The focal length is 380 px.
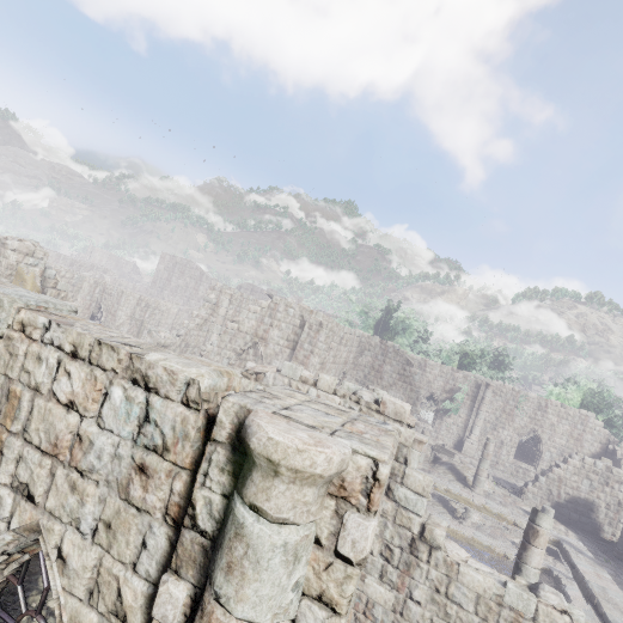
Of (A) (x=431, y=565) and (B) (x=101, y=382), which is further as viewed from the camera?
(A) (x=431, y=565)

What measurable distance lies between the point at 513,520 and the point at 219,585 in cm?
2196

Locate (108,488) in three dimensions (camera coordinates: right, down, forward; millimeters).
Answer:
(-1817, 1579, 3379)

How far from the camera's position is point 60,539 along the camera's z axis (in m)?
3.46

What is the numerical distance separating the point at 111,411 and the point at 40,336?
123 centimetres

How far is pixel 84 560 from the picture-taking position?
132 inches

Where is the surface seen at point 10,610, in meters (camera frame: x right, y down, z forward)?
(-6.18, 6.13, 7.75)

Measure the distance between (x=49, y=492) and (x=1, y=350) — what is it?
1.59m

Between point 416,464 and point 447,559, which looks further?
point 416,464

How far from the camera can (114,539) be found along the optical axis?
330 centimetres

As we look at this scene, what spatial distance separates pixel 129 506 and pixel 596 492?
28.7 metres

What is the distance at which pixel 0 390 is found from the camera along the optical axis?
12.8 feet

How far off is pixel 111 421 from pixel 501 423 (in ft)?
121

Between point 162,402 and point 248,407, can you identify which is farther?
point 162,402

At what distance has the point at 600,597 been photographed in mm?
14129

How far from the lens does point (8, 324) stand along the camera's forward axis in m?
3.98

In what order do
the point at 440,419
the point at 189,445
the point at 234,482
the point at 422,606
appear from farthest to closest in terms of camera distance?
the point at 440,419, the point at 422,606, the point at 189,445, the point at 234,482

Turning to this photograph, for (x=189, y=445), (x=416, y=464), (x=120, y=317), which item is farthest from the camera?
(x=120, y=317)

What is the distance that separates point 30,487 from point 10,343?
147 cm

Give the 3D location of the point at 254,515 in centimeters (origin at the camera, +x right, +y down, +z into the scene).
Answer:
(-37, 131, 248)

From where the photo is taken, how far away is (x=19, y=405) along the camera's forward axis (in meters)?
3.80

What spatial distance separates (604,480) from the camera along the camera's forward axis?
77.6ft

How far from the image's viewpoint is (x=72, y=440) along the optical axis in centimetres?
355
